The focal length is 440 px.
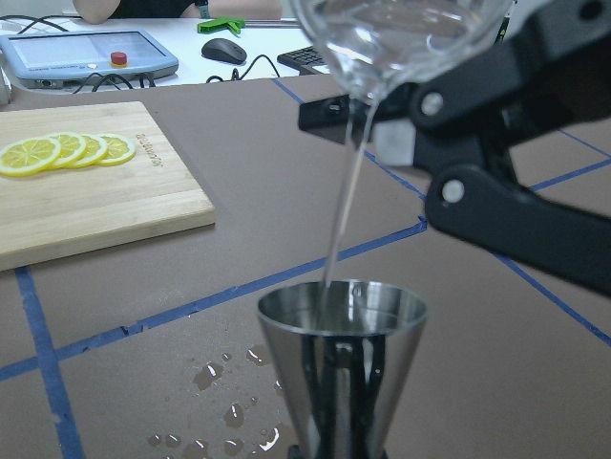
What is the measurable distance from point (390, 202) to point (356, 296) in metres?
0.348

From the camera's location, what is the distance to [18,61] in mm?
799

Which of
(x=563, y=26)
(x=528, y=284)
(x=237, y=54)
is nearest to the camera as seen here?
(x=563, y=26)

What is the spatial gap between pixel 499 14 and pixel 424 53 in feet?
0.079

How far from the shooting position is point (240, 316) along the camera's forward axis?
0.337 metres

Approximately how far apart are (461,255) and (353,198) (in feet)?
0.420

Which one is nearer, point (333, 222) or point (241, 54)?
point (333, 222)

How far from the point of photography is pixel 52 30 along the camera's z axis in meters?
0.989

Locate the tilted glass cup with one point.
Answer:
[397, 38]

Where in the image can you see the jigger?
[341, 360]

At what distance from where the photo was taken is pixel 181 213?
0.394m

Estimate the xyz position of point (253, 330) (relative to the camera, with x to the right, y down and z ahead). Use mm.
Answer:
(-39, 73, 329)

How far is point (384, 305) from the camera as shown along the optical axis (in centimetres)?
15.7

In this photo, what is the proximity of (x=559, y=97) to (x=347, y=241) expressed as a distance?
33.3cm

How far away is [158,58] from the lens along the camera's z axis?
91.3 cm

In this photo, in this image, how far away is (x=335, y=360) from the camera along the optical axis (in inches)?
4.56

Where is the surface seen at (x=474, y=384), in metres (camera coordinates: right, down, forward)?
(0.121, 0.110, 0.321)

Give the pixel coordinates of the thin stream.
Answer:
(343, 201)

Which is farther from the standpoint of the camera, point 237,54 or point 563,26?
point 237,54

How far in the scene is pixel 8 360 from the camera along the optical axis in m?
0.280
